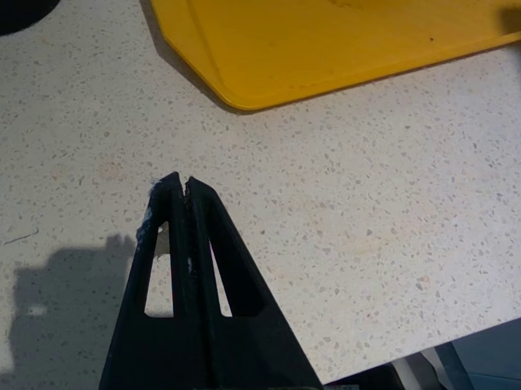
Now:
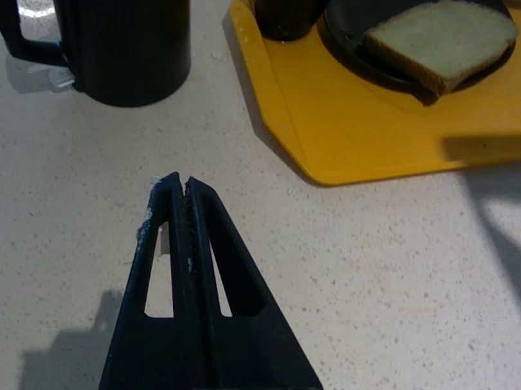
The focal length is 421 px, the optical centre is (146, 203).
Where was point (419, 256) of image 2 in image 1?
[360, 186]
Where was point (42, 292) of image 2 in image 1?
out of view
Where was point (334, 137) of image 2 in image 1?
[255, 47]
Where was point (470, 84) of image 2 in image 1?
out of view
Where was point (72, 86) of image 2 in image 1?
out of view
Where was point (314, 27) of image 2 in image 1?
out of view
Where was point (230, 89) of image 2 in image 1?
out of view
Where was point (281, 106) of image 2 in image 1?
[185, 13]
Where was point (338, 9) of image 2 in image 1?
out of view
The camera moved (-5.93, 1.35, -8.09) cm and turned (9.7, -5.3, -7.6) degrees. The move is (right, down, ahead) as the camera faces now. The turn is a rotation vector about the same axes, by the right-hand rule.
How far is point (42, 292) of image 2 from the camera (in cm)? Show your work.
Match in image 1: out of view, so can't triangulate
Estimated depth ≈ 37.0 cm
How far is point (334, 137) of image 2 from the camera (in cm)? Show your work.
Match in image 1: (255, 47)
Lens distortion: small
Corrected for the turn = (255, 47) rotated by (-9.7, 5.3, 7.6) degrees = (307, 138)
Parallax in x = 307 − 334 = -27 px
Pixels from centre = 307 − 146 = 161 px
Depth = (focal length × move right − pixels from centre × move ahead) / parallax = (421 × (-5.93) − 161 × (-8.09)) / (-27) = (-2496.53 − (-1302.49)) / (-27) = -1194.04 / (-27) = 44.2 cm
